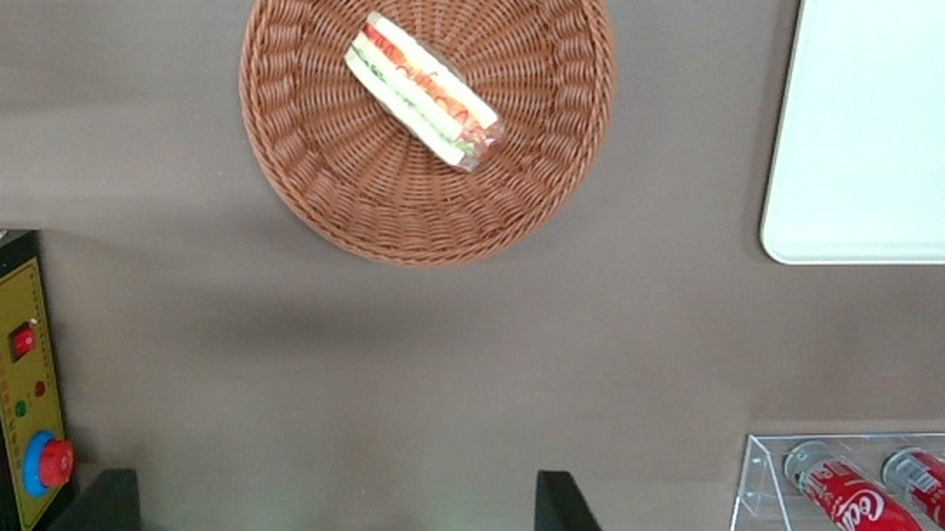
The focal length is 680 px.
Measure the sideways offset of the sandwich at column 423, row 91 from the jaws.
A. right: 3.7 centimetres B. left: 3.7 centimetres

A

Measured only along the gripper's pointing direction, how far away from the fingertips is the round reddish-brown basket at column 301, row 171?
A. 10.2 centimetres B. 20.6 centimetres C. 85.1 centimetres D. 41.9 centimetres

D

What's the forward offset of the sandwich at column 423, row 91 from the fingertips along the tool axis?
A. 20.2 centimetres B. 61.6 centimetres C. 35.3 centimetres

C

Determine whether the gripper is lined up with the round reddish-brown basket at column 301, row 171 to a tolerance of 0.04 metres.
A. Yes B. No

B

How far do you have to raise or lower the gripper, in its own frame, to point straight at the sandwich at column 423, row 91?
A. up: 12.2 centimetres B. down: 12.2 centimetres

A

